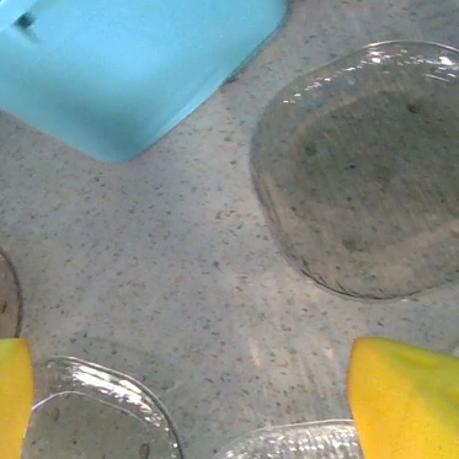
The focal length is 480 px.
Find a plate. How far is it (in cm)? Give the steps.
Position in the image: (396, 170)
Edge pixels: (344, 57), (450, 282)
Apparent size = √((450 - 344)² + (282 - 57)²) = 249 px
Actual size ≈ 15.1 cm
Depth = focal length × actual size / apparent size = 480 × 15.1 / 249 = 29.1 cm
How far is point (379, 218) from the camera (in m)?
0.277
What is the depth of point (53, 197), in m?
0.361
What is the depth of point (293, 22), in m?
0.334
